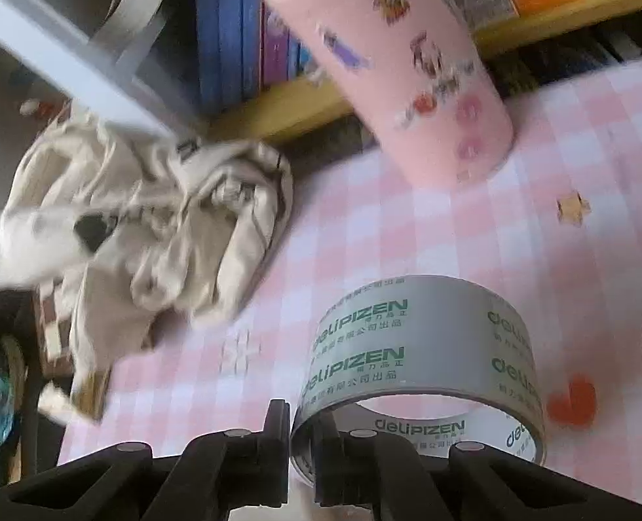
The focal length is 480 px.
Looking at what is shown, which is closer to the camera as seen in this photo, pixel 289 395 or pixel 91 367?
pixel 289 395

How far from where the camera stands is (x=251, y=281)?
1.254 ft

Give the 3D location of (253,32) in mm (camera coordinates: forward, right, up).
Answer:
(394, -57, 201)

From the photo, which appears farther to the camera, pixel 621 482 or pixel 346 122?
pixel 346 122

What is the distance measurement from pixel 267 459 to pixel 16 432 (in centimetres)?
52.2

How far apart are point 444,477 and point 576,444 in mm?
152

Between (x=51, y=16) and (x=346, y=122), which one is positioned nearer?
(x=51, y=16)

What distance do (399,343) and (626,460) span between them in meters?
0.14

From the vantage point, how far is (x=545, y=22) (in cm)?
28.2

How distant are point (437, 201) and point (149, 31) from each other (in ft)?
0.95

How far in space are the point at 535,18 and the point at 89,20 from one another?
0.35 m

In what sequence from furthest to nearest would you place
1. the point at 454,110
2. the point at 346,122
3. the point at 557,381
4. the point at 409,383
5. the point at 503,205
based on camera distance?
1. the point at 346,122
2. the point at 503,205
3. the point at 454,110
4. the point at 557,381
5. the point at 409,383

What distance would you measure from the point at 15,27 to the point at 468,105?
32.2cm

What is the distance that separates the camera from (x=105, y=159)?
35.7 cm

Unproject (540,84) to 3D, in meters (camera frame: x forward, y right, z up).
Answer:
(0.316, 0.161, 0.130)

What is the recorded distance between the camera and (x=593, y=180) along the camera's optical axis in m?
0.25

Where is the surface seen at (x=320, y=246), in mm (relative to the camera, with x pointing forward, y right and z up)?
(357, 0, 10)

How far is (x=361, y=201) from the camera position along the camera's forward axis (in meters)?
0.35

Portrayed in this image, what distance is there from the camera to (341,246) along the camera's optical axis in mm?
343

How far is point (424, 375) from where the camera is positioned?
0.10m

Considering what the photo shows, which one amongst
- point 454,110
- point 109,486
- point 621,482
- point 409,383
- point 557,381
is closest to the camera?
point 109,486

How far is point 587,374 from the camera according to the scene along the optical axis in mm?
202

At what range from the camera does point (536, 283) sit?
0.24m
